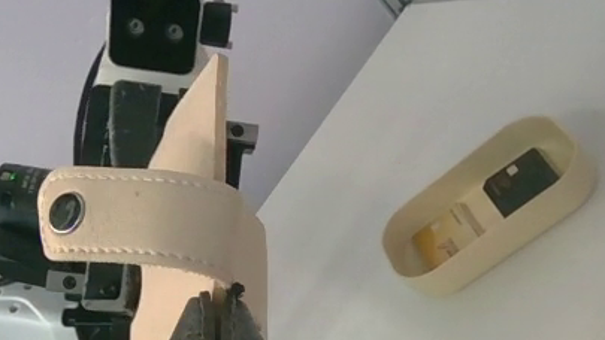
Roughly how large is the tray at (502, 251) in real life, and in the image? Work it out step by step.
True size: about 18.9 cm
Edge pixels: (402, 275), (574, 142)
Apparent size = sqrt((574 - 402)^2 + (275 - 142)^2) = 217 px
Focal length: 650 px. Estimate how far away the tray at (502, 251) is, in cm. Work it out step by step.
Depth = focal length * true size / apparent size = 650 * 18.9 / 217 = 56.6 cm
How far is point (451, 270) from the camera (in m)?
0.565
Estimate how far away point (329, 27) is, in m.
0.966
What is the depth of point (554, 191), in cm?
52.4
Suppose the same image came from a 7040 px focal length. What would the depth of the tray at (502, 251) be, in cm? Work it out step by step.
Depth = focal length * true size / apparent size = 7040 * 18.9 / 217 = 613.2 cm
